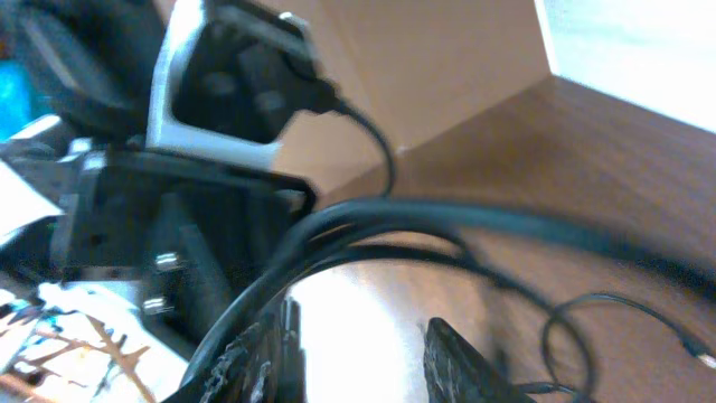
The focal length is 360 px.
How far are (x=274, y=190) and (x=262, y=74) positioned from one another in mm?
49

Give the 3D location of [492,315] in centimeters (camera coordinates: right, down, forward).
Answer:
(18.9, 15.6, 49.6)

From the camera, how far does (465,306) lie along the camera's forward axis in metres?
0.527

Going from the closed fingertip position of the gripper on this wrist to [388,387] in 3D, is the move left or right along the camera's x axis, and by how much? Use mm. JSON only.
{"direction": "right", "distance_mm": 46}

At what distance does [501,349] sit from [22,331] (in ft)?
5.286

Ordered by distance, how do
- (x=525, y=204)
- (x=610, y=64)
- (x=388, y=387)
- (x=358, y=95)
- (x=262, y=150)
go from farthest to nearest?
(x=358, y=95) > (x=610, y=64) > (x=525, y=204) > (x=388, y=387) > (x=262, y=150)

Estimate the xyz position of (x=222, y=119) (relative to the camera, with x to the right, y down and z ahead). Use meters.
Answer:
(-0.050, -0.031, 0.136)

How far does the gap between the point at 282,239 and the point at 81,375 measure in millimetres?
2809

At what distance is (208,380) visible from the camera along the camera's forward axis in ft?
0.199

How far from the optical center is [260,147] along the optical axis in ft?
0.499

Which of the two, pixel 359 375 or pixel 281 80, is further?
pixel 359 375

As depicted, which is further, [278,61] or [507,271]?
[507,271]

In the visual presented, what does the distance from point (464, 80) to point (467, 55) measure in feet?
0.186

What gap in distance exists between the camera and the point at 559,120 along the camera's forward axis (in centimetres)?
75.2

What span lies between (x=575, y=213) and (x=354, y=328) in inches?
15.51

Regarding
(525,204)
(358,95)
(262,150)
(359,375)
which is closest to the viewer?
(262,150)

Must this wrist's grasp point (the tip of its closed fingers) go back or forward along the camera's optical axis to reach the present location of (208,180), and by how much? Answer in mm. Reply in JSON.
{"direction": "forward", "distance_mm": 43}

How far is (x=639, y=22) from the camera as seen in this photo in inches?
22.96

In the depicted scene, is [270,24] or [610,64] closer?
[270,24]

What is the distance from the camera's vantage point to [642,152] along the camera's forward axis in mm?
584

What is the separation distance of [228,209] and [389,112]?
0.812m

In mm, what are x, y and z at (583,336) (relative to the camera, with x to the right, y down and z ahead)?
(267, 158, 421)

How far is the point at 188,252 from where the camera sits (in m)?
0.122

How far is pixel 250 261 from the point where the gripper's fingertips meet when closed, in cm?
5.6

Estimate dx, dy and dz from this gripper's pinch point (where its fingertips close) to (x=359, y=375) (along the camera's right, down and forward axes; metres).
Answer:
(0.007, 0.219, 0.432)

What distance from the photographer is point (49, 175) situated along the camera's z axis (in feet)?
0.698

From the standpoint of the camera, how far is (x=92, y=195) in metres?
0.121
